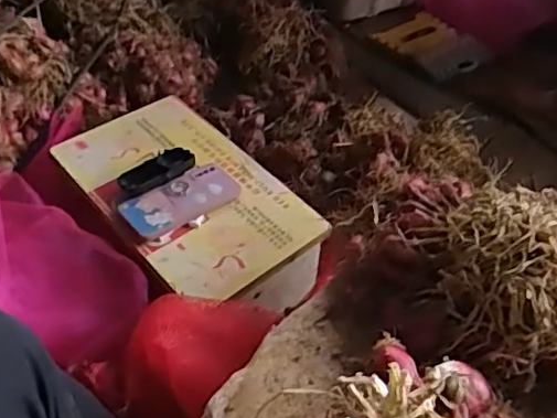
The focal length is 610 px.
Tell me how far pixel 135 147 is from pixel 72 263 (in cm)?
23.8

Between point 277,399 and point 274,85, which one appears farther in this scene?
point 274,85

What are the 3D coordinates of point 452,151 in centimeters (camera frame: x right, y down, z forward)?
(31.3, -10.3, 109.7)

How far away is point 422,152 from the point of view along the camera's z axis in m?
1.09

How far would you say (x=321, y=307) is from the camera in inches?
24.74

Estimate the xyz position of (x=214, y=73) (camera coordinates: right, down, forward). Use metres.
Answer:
(-0.143, -0.304, 1.368)

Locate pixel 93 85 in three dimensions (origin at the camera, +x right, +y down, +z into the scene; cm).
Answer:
(-34.9, -23.3, 115.4)

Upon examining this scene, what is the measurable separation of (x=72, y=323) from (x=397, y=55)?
1.17 metres

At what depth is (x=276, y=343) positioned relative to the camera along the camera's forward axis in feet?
1.98

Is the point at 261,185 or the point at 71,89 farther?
the point at 71,89

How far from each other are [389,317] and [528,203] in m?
0.17

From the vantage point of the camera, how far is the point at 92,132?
1001 mm

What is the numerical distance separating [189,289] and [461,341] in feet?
1.24

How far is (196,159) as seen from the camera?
965 mm

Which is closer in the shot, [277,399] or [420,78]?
[277,399]

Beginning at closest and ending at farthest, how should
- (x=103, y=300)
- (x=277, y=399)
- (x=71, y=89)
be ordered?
(x=277, y=399) → (x=103, y=300) → (x=71, y=89)

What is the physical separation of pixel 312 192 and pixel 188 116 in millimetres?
256

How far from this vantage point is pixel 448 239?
0.56 m

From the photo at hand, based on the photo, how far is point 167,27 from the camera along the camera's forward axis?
133.8 cm

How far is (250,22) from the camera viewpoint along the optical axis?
1.37 metres

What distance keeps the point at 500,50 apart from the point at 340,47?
0.55 metres

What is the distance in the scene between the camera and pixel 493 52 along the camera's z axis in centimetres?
165.5

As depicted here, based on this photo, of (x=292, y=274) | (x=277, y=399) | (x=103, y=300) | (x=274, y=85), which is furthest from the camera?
(x=274, y=85)
